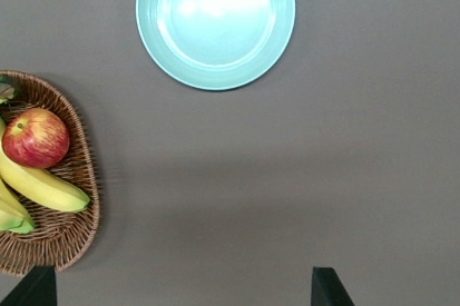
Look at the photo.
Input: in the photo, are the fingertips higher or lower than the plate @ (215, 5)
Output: Lower.
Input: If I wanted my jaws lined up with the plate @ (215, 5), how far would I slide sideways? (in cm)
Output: Right: 1.3 cm.
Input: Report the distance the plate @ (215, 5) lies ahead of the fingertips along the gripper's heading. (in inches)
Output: ~15.9 in.
